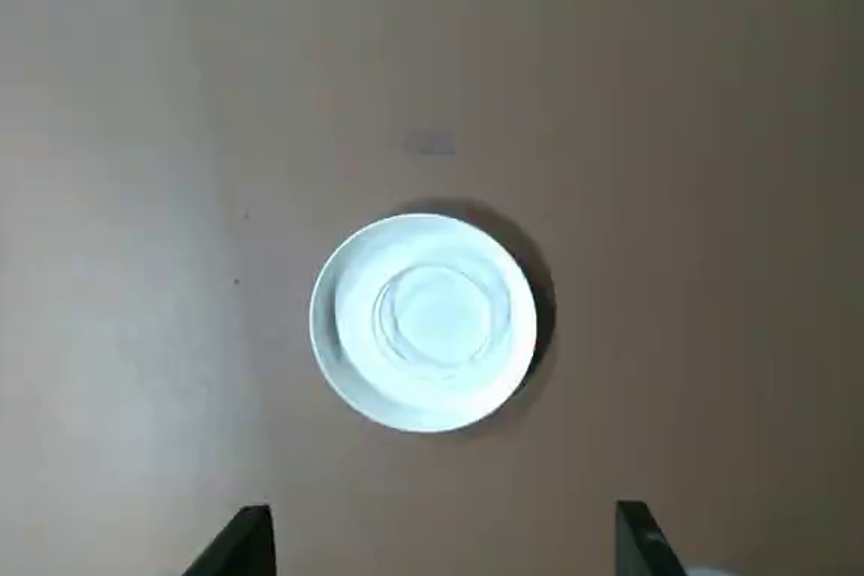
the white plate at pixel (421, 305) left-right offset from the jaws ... Left by 4.2 cm
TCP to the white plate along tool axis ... 33.1 cm
